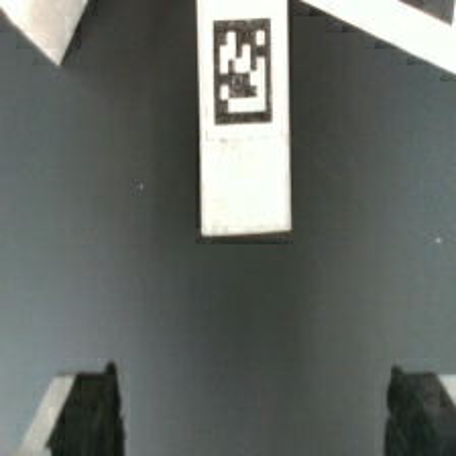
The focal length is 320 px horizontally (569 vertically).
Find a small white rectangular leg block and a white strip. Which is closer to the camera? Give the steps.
Small white rectangular leg block: pixel (243, 45), depth: about 11.0 cm
White strip: pixel (400, 25), depth: about 14.2 cm
Depths: 11.0 < 14.2
Closer: small white rectangular leg block
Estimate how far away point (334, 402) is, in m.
0.140
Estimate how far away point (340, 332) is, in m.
0.140
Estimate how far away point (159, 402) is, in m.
0.138
